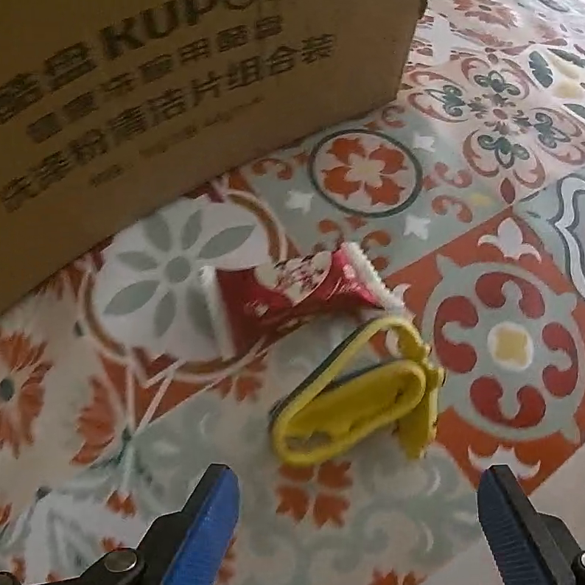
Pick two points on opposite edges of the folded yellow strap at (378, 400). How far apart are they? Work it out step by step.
Physical size ≈ 5.5 cm
Edge pixels: (310, 466), (430, 351)
Size in pixels = √((430 − 310)² + (466 − 351)²) = 166 px
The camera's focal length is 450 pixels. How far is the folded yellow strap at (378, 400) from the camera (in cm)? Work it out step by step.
Distance = focal length × physical size / size in pixels = 450 × 5.5 / 166 = 14.9 cm
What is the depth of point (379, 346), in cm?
16.9
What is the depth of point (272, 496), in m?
0.150
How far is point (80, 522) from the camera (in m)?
0.139
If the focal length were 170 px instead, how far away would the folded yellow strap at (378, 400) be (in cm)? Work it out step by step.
Distance = focal length × physical size / size in pixels = 170 × 5.5 / 166 = 5.6 cm
